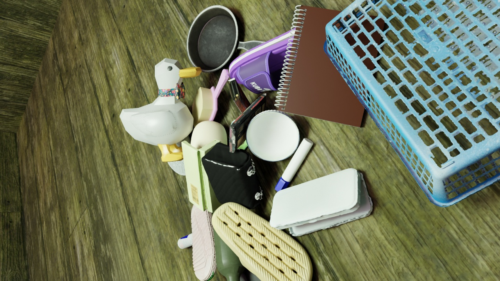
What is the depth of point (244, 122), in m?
0.807
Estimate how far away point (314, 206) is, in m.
0.671
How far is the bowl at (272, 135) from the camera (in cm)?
80.4
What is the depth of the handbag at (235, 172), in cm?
84.8
